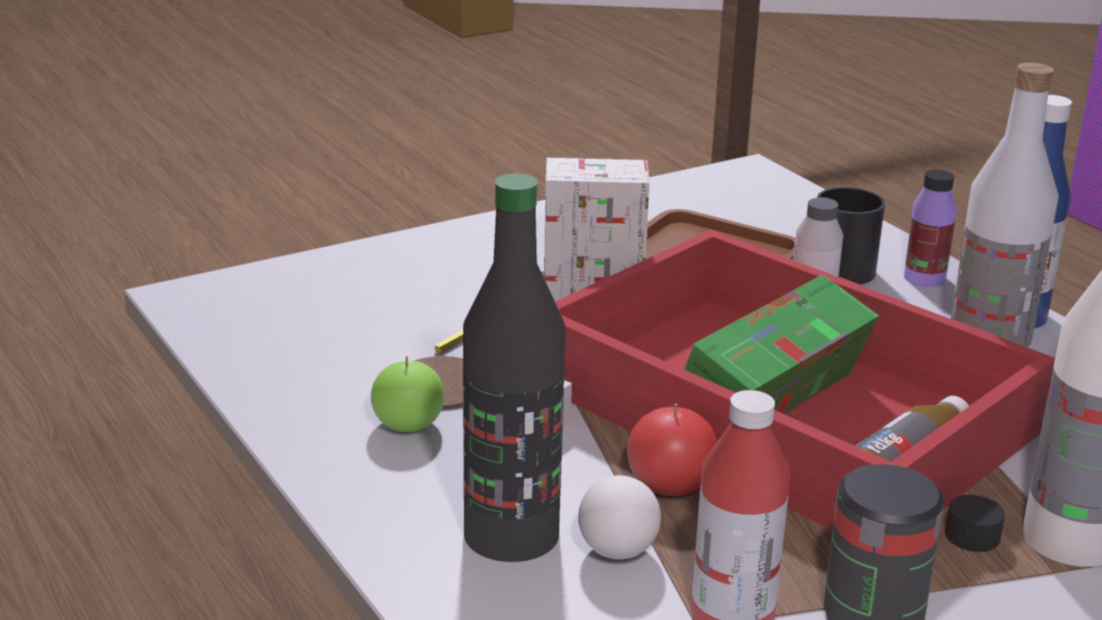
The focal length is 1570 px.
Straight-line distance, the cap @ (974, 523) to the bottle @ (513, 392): 38 centimetres.
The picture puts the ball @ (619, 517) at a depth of 118 centimetres.
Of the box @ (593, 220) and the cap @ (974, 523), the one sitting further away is the box.
